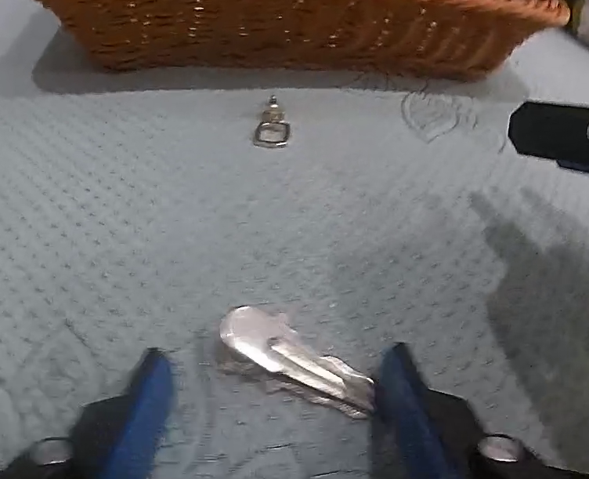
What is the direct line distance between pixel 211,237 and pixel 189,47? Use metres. Estimated: 0.119 metres.
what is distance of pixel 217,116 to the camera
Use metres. Roughly 0.208 metres.
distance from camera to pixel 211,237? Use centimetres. Roughly 15.9 centimetres from the viewpoint.
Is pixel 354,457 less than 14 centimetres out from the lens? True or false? true
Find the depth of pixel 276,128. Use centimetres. Close to 20.5 centimetres.
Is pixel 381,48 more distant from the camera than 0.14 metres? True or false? true
